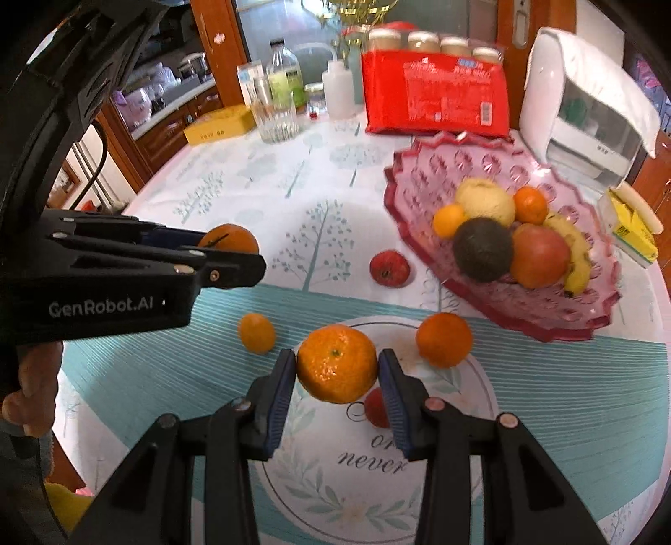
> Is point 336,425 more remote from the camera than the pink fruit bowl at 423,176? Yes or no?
no
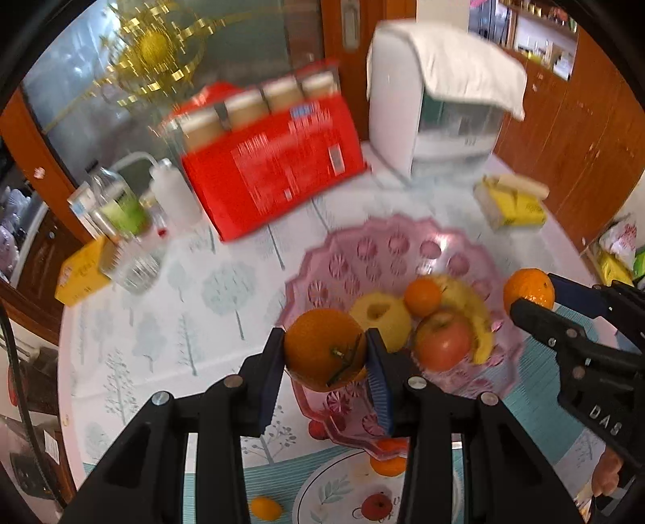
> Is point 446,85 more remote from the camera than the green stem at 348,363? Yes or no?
yes
